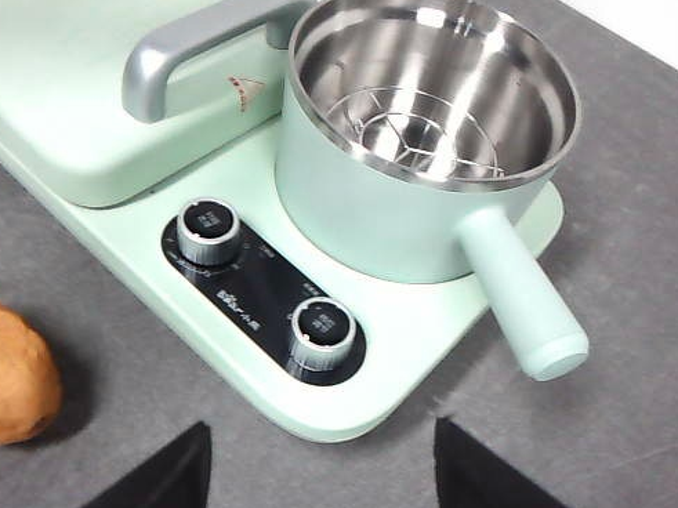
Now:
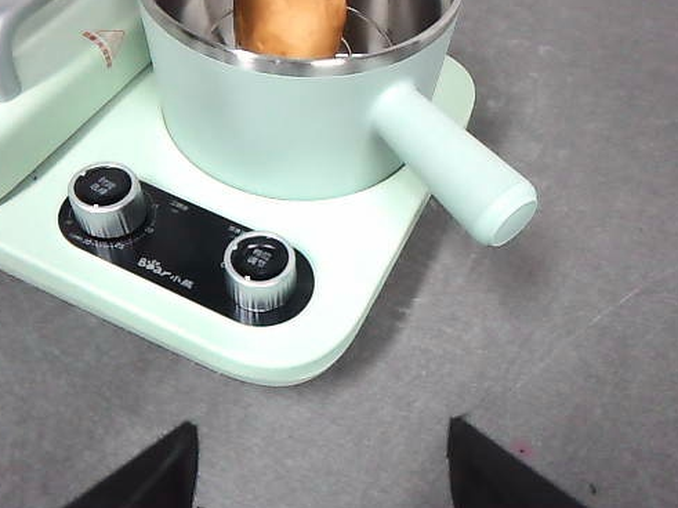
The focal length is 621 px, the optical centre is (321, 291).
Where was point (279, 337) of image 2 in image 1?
[319, 398]
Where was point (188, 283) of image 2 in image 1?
[255, 325]
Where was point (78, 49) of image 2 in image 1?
[221, 91]
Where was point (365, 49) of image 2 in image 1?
[472, 157]
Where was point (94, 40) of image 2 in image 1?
[236, 86]
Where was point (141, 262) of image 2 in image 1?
[220, 294]
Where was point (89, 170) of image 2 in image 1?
[200, 202]
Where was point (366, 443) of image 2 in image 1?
out of view
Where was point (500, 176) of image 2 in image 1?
[560, 320]
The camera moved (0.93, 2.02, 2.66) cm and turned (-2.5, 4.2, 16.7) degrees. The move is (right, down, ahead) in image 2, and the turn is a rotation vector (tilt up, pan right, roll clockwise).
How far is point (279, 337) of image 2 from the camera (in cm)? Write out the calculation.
Same point in image 1: (319, 398)
Lens distortion: small
Without the rotation = (319, 398) rotated by (2.5, -4.2, -16.7) degrees = (301, 373)
Shift in y = 373 - 337 = 36 px
Pixels from centre = 373 - 291 = 82 px
Depth = (focal length · move down - pixels from centre · move ahead) / shift = (621 · 2.02 - 82 · 2.66) / 36 = (1254.42 - 218.12) / 36 = 1036.3 / 36 = 28.8 cm
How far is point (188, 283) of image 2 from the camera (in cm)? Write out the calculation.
Same point in image 1: (255, 325)
Lens distortion: small
Without the rotation = (255, 325) rotated by (2.5, -4.2, -16.7) degrees = (218, 323)
Shift in y = 323 - 283 = 40 px
Pixels from centre = 323 - 291 = 32 px
Depth = (focal length · move down - pixels from centre · move ahead) / shift = (621 · 2.02 - 32 · 2.66) / 40 = (1254.42 - 85.12) / 40 = 1169.3 / 40 = 29.2 cm
